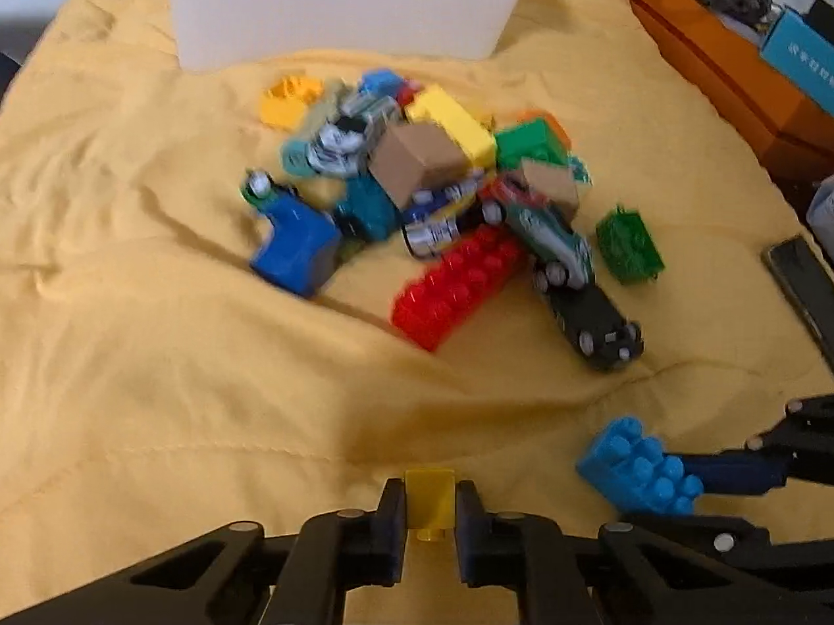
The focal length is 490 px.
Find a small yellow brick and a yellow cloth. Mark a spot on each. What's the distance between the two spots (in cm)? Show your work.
Small yellow brick: at (429, 495), depth: about 14.0 cm
Yellow cloth: at (102, 310), depth: about 17.0 cm
Gap across the image: about 15.0 cm
Depth gap = 17.0 - 14.0 = 3.0 cm
Distance = sqrt(gap across the image^2 + depth gap^2) = sqrt(15.0^2 + 3.0^2) = 15.3 cm
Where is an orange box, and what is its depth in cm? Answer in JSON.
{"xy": [734, 73], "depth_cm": 34.2}
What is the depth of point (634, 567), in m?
0.078
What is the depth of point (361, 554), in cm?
10.0
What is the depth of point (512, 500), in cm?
17.4
